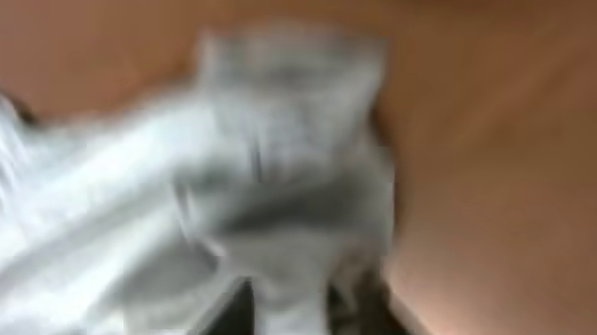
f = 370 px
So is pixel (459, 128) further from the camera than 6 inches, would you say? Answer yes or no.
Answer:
Yes
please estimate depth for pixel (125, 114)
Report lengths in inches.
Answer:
11 inches
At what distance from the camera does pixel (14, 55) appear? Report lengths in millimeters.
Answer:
297 millimeters
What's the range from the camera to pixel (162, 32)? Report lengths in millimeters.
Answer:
264 millimeters
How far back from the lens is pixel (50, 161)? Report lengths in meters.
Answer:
0.30 meters
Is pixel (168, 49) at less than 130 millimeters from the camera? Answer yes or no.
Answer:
No
